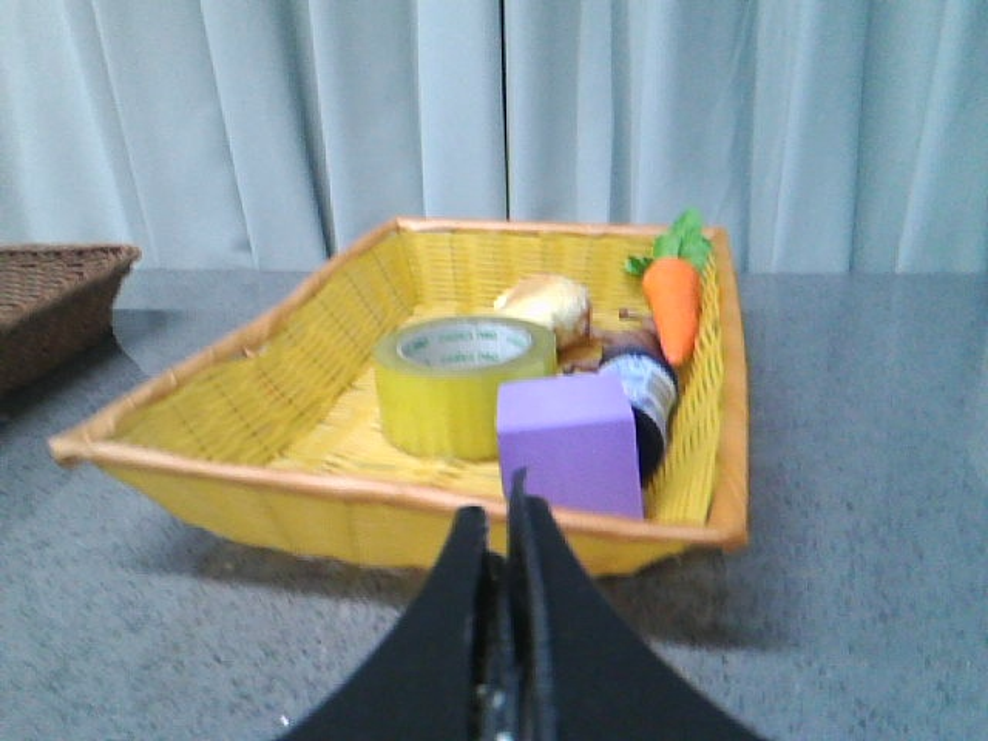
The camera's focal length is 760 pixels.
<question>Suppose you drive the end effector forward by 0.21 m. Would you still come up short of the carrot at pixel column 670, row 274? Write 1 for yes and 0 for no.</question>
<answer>1</answer>
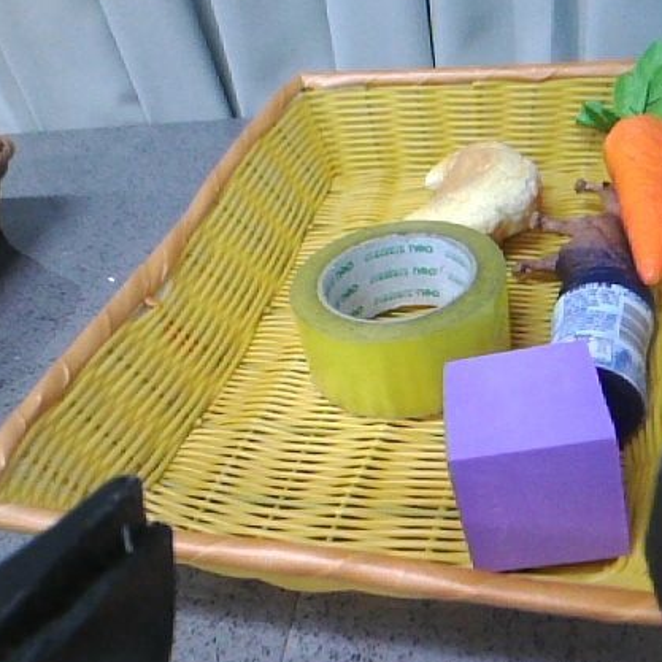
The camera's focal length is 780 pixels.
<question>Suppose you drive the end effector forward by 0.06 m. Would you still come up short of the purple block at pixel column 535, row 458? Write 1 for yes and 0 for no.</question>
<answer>1</answer>
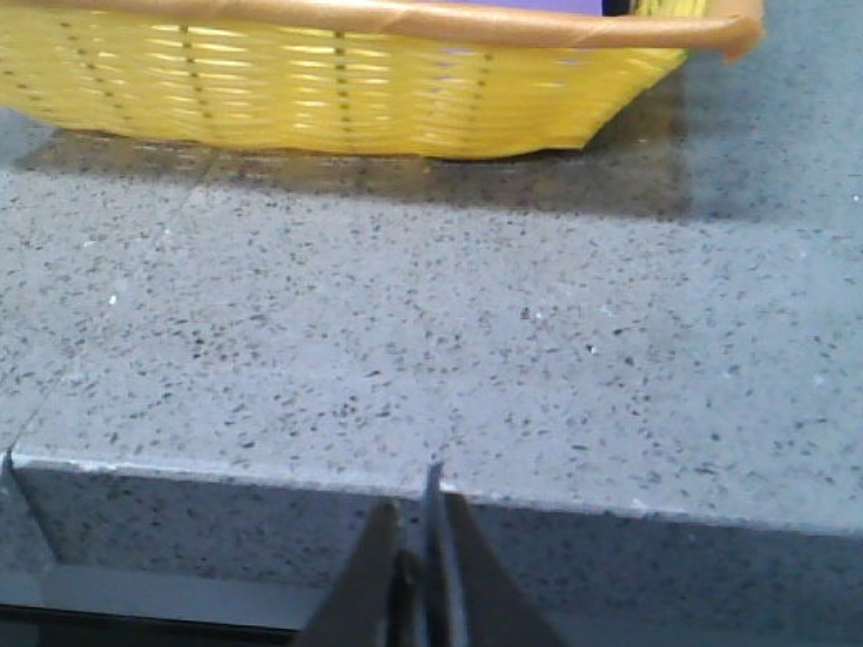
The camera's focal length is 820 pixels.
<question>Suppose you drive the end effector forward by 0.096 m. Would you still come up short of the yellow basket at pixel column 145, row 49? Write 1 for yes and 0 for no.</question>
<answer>1</answer>
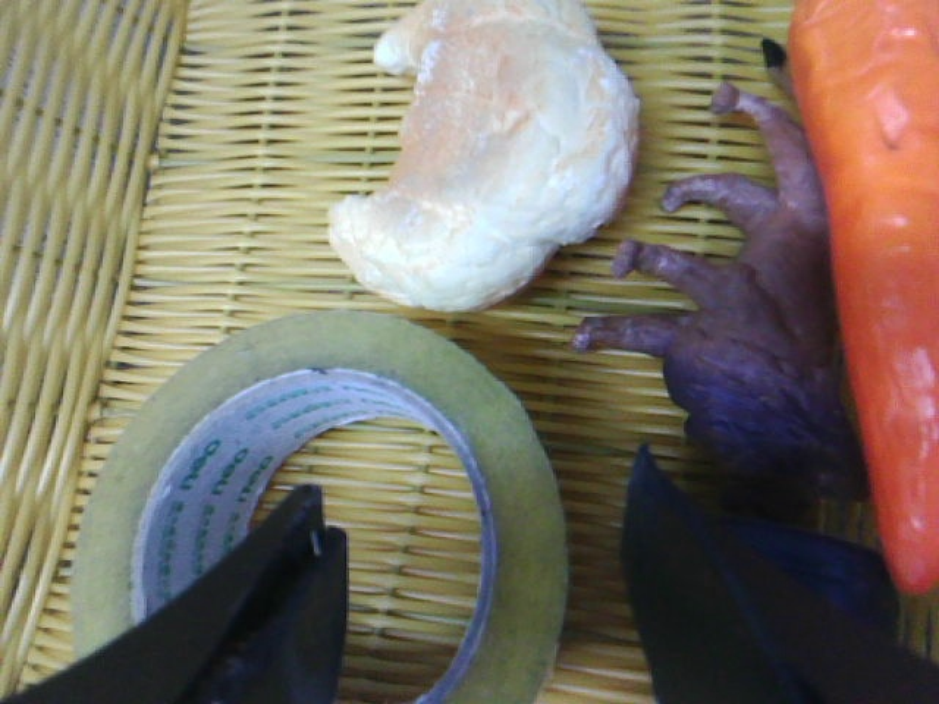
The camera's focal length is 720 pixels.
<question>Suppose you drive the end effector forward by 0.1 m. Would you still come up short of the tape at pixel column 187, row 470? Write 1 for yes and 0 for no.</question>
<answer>0</answer>
